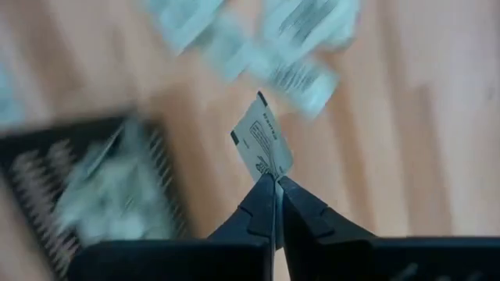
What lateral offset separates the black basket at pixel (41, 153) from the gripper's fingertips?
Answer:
About 6.3in to the left.
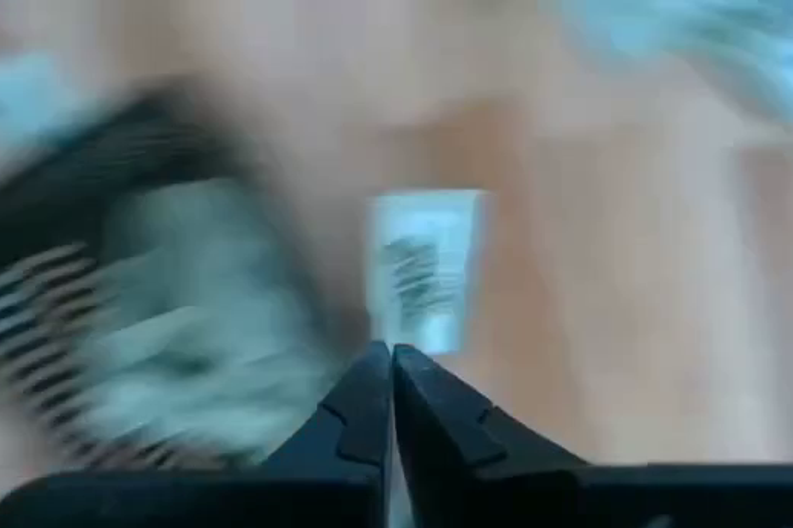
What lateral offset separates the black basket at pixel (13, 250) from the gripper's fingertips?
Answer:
About 5.6in to the left.
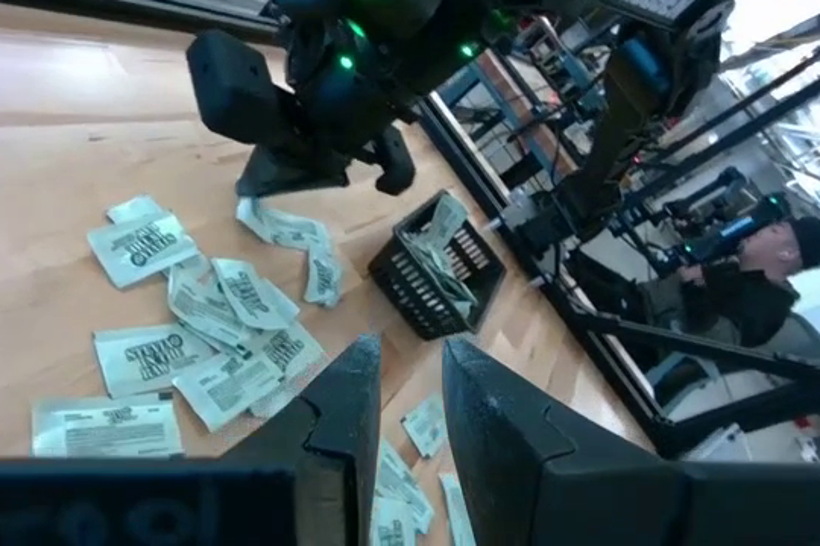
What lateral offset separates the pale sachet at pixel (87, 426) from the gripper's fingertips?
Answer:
About 5.5in to the left.
